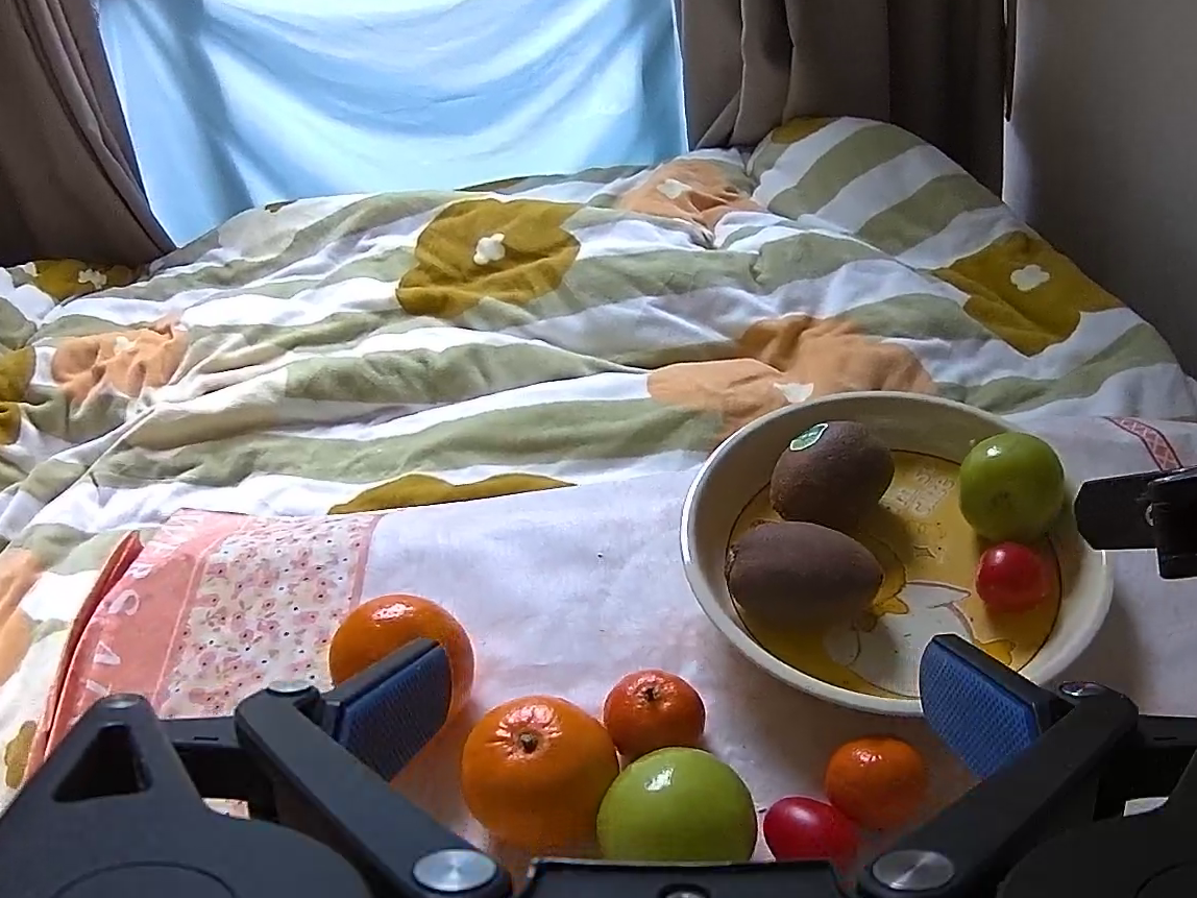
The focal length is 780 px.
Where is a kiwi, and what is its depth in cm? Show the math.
Position in the image: (832, 474)
Edges: (788, 446), (873, 508)
Size in the image = √((873 − 788)² + (508 − 446)²) = 105 px
True size ≈ 5.0 cm
Distance from the camera = focal length × true size ÷ size in the image = 780 × 5.0 ÷ 105 = 37.1 cm
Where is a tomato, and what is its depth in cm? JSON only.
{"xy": [1011, 577], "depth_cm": 31.9}
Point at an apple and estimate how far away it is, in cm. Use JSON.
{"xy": [676, 803], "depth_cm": 23.6}
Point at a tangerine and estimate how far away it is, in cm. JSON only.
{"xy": [537, 766], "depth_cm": 25.3}
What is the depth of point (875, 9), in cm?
112.9
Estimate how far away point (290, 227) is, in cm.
113.3
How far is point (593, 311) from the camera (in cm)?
87.7
